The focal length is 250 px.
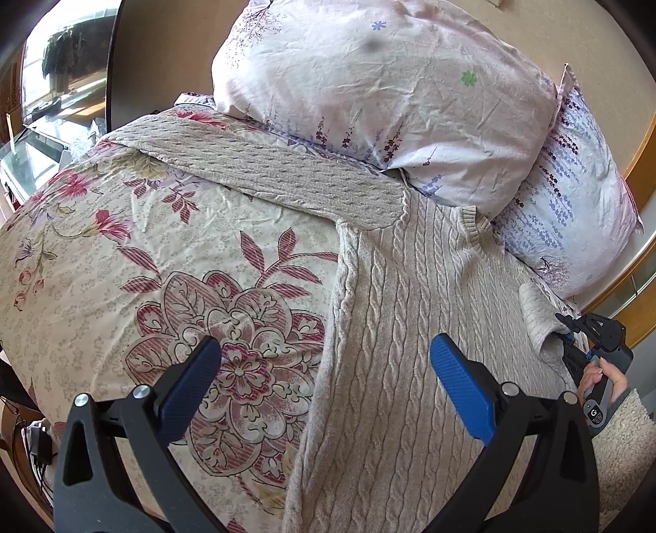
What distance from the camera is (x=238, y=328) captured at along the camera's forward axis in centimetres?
15.1

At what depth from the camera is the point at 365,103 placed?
0.274 meters

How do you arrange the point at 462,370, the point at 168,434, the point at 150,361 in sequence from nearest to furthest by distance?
the point at 168,434
the point at 462,370
the point at 150,361

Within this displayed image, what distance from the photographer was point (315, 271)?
207 millimetres

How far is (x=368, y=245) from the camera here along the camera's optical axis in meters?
0.225

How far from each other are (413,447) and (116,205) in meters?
0.317

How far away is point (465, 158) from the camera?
0.294 meters

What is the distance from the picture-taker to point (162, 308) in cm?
13.9

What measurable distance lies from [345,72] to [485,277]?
0.338m

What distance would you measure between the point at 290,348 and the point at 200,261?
0.301 feet

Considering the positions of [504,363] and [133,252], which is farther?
[504,363]

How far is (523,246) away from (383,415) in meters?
0.466

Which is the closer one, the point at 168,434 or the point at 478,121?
the point at 168,434

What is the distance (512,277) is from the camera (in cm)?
37.0

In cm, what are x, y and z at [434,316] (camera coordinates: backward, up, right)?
(-21.5, -4.6, 10.0)

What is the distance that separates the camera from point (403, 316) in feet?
0.653

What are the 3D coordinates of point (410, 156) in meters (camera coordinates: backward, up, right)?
(-0.324, 0.158, 0.120)
